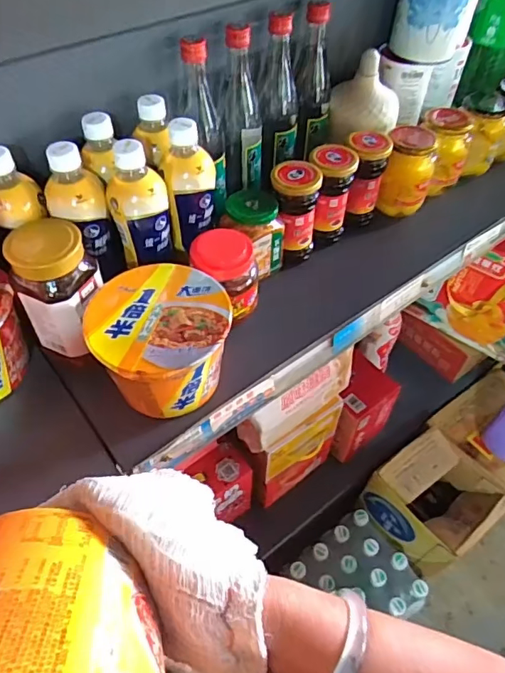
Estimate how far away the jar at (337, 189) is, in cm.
66.5
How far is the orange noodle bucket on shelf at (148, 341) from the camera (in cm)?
51.9
